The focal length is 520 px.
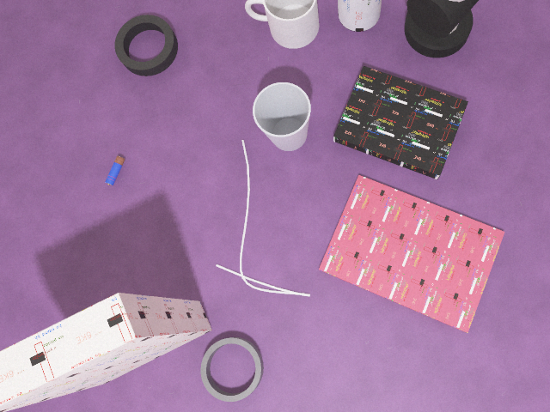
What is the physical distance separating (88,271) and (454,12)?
70.9 centimetres

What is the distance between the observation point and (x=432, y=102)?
832mm

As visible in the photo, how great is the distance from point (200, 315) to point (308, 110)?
13.95 inches

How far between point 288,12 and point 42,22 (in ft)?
1.51

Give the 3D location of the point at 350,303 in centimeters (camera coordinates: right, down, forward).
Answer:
(11.9, 15.3, 80.9)

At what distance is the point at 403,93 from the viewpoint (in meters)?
0.84

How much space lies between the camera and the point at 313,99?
888mm

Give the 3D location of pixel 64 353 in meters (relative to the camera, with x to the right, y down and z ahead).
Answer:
(-0.212, 0.149, 0.537)

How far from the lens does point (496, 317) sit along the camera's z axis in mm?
775

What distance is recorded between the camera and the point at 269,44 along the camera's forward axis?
921 mm

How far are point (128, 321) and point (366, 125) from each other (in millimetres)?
493

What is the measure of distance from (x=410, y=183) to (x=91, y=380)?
55.4 centimetres

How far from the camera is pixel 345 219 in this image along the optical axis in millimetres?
828

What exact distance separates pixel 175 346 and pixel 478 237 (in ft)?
1.63

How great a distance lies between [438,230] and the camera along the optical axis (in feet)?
2.64

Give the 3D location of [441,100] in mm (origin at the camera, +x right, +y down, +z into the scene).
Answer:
(272, -172, 831)

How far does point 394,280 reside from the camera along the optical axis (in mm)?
797

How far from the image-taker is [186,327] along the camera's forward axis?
0.71 meters
